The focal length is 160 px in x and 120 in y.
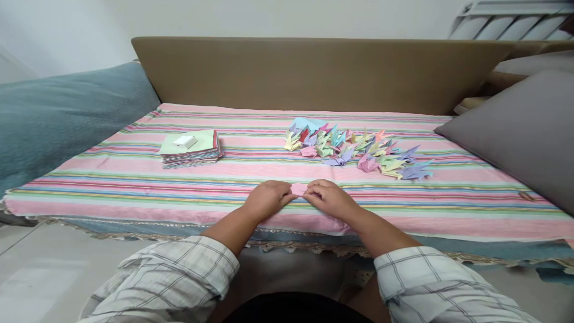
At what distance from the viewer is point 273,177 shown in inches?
15.93

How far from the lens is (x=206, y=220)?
0.352m

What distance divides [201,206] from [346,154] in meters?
0.416

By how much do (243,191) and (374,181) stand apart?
33.7cm

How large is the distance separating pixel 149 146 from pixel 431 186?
2.685ft

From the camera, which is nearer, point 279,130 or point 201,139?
point 201,139

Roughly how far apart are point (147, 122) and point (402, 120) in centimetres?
112.6

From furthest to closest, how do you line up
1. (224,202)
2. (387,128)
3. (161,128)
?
(387,128), (161,128), (224,202)

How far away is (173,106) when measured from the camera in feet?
2.451

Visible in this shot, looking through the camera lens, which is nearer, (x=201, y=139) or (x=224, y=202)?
(x=224, y=202)

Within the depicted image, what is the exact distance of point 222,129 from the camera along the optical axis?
57.6cm

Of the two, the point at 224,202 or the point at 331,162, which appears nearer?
the point at 224,202

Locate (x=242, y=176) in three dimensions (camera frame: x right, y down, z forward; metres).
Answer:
(-0.115, 0.052, 0.400)

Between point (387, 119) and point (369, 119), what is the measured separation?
0.088 metres

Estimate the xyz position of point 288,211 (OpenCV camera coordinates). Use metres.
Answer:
(0.003, 0.144, 0.347)

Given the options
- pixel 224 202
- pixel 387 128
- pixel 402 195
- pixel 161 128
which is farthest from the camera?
pixel 387 128

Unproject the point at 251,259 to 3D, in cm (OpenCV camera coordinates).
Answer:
(-13.9, 49.8, 61.2)

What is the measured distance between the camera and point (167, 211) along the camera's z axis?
34.6cm

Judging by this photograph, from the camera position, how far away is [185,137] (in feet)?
1.403

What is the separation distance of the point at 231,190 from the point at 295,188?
0.153 metres

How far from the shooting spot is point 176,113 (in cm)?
70.4

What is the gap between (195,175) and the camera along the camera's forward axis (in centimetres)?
40.3

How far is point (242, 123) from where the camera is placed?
2.043 ft
